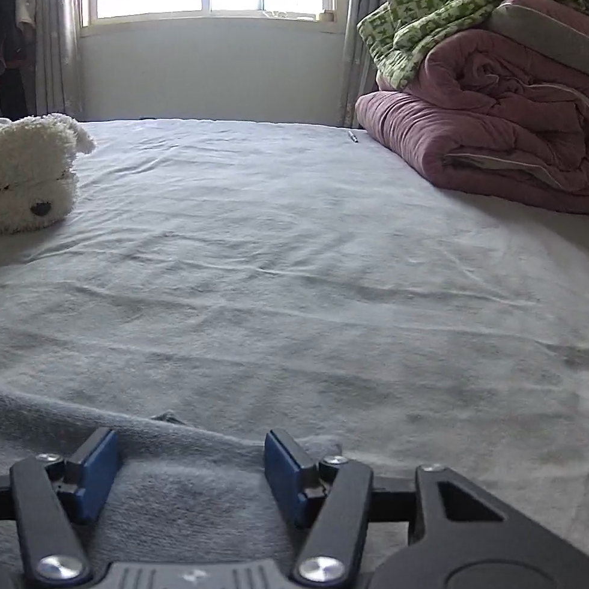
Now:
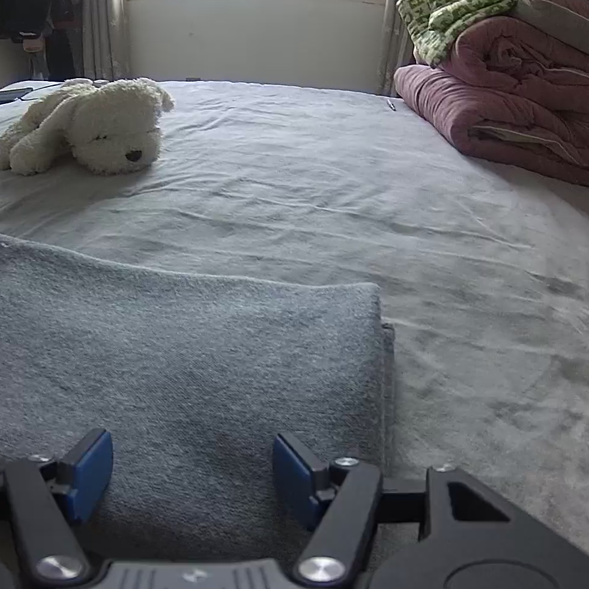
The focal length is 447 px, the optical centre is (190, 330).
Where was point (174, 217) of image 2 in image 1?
[67, 294]
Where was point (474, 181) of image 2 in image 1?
[456, 220]
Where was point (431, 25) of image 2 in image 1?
[397, 44]
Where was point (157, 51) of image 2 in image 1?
[112, 89]
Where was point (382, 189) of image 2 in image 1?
[346, 238]
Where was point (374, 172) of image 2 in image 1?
[335, 216]
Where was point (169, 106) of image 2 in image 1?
[88, 146]
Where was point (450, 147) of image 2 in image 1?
[422, 180]
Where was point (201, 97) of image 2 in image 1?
[145, 136]
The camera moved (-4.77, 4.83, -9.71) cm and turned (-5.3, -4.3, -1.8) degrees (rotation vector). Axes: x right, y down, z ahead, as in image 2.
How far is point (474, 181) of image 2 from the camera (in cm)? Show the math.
In image 1: (456, 220)
Lens distortion: too large to triangulate
Estimated depth ≈ 52.1 cm
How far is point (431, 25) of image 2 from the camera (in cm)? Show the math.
In image 1: (397, 44)
Lens distortion: too large to triangulate
Estimated depth ≈ 67.5 cm
